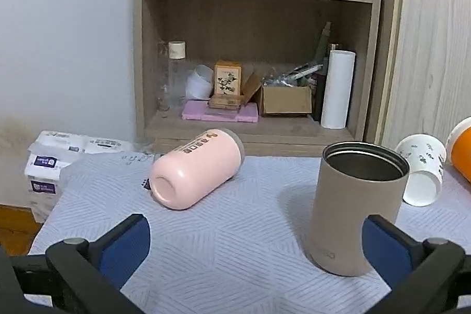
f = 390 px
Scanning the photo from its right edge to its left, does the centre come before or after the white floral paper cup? after
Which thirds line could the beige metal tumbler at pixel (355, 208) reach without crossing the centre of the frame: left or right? right
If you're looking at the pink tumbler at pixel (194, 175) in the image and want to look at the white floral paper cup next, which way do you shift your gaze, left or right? right
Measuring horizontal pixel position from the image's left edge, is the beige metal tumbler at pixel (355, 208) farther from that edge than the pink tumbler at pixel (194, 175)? yes
